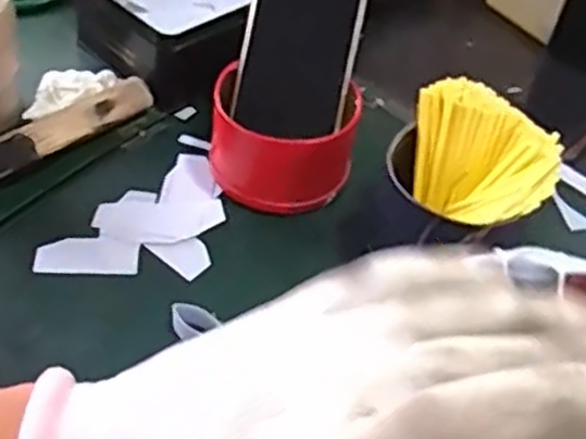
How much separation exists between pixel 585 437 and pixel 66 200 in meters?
0.452

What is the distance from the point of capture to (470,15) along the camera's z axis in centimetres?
78.1

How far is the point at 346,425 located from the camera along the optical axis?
188mm

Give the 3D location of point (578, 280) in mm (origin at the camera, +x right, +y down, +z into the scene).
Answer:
(109, 25, 312)

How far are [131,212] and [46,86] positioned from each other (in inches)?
5.67

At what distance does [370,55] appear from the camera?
736mm

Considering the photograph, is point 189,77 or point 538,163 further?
point 189,77

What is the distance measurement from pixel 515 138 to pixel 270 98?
170 millimetres

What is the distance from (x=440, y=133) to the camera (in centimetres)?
52.3

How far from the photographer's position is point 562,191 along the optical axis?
23.56 inches

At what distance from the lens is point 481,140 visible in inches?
20.37

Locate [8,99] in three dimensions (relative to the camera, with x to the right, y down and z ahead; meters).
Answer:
(-0.217, -0.091, 0.589)

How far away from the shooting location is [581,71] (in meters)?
0.589

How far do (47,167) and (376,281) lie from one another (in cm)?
40.1

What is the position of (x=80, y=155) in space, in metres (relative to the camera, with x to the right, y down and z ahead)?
(-0.161, -0.047, 0.584)

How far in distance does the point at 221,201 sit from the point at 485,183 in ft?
0.592

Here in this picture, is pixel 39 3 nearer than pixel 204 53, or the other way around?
pixel 204 53

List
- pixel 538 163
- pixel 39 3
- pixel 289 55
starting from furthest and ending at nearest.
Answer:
pixel 39 3 → pixel 289 55 → pixel 538 163

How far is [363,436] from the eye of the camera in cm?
18.4

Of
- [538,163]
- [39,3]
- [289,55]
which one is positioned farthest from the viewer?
[39,3]

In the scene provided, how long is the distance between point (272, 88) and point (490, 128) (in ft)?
0.507

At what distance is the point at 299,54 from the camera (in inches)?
22.55
